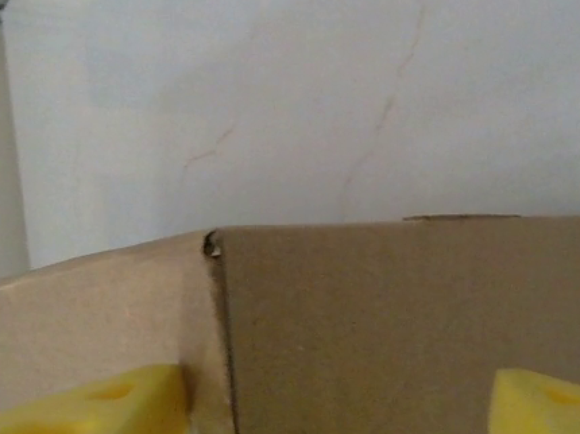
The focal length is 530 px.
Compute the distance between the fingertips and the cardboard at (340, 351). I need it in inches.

0.3

